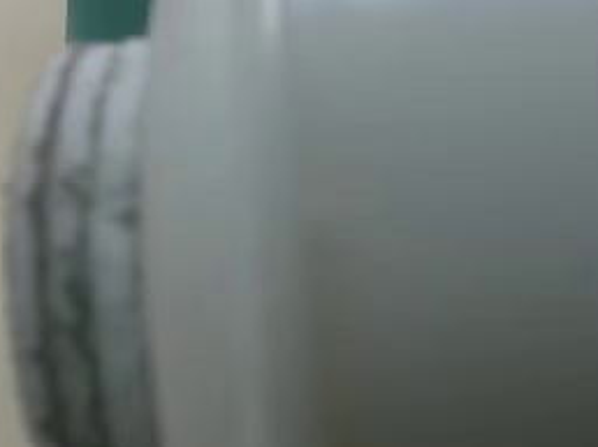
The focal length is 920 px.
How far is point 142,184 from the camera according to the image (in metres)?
0.056

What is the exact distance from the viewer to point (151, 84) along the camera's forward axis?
5.9 centimetres

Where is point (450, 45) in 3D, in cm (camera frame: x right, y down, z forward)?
(0.9, -1.1, 5.7)

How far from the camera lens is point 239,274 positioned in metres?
0.053

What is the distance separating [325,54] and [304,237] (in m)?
0.011

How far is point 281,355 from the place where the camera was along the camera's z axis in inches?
2.10

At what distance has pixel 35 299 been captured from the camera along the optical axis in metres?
0.055

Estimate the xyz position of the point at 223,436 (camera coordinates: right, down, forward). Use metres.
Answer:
(-0.005, 0.013, 0.055)

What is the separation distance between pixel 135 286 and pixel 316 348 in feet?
0.038

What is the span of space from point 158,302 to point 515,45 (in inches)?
1.05

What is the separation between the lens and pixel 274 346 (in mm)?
53

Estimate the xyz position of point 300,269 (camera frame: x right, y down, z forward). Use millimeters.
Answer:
(0, 3, 53)

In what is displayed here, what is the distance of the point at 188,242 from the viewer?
54 mm

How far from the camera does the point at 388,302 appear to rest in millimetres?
53

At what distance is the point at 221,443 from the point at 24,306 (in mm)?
15

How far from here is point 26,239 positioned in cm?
5.5
